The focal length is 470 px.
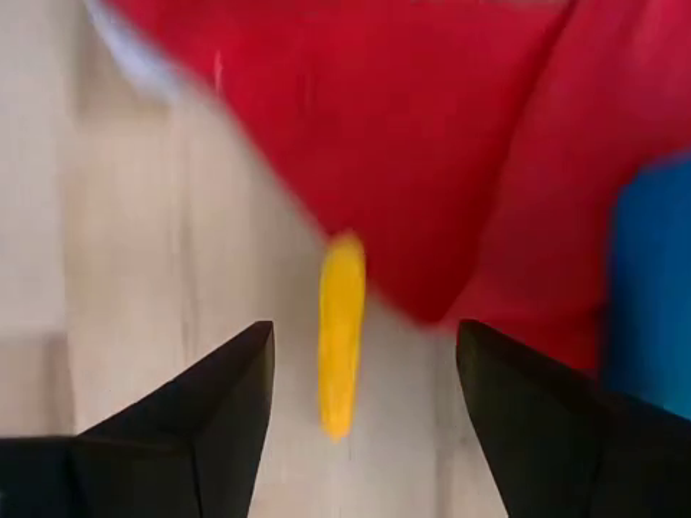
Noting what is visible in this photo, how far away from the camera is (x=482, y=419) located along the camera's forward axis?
9.2 cm

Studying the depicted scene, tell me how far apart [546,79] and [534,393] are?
109 mm

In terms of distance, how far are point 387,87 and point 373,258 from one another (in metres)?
0.054

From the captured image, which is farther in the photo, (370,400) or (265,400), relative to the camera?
(370,400)

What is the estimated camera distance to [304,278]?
158 mm

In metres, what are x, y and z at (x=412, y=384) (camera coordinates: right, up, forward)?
(0.023, -0.044, 0.162)

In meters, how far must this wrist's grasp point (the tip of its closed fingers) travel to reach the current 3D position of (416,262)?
0.053

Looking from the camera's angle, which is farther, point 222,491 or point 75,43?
point 75,43

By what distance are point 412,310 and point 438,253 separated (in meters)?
0.021

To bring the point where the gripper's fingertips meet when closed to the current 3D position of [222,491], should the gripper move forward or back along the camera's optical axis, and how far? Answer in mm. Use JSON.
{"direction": "back", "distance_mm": 39}

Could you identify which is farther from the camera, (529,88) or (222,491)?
(529,88)

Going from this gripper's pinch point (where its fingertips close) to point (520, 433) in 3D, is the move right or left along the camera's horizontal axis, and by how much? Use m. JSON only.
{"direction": "right", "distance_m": 0.023}

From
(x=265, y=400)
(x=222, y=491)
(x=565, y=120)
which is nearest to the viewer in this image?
(x=222, y=491)

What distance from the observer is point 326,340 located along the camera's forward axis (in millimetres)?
157

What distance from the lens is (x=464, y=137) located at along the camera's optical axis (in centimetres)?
14.8

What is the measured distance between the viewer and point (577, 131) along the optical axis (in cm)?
14.8

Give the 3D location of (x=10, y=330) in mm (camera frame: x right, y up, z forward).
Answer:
(-116, -25, 156)

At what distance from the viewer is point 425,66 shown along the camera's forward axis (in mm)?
141

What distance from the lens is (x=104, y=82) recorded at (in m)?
0.151

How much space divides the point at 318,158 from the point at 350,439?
97 mm

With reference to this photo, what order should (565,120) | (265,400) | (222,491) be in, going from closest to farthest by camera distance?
1. (222,491)
2. (265,400)
3. (565,120)

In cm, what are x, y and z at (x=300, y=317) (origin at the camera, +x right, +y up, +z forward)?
(-1.6, -2.0, 15.9)

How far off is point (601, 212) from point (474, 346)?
88 mm

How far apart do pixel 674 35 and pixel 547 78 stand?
0.140 feet

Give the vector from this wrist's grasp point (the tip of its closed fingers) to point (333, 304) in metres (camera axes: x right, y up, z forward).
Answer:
(-0.010, 0.004, 0.046)

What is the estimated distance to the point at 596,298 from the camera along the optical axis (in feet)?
0.503

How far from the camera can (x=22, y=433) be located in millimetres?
158
